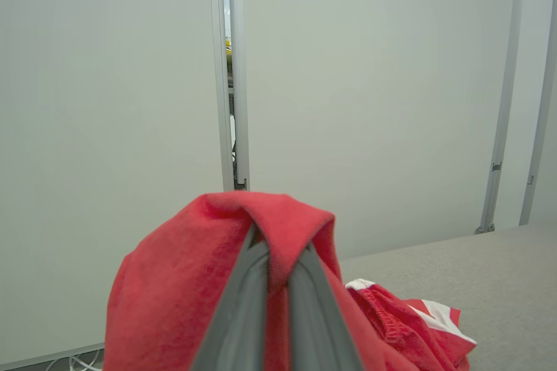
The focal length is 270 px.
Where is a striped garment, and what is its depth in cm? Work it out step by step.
Location: (413, 333)
Opposite edges: (378, 284), (468, 370)
Size in the image = sqrt((468 - 378)**2 + (370 - 284)**2) = 124 px
Actual size ~ 12.9 cm
Distance from the camera = focal length * actual size / size in the image = 270 * 12.9 / 124 = 28.1 cm
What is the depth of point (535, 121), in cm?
96.0
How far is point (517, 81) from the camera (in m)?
0.985
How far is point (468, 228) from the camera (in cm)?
115.7
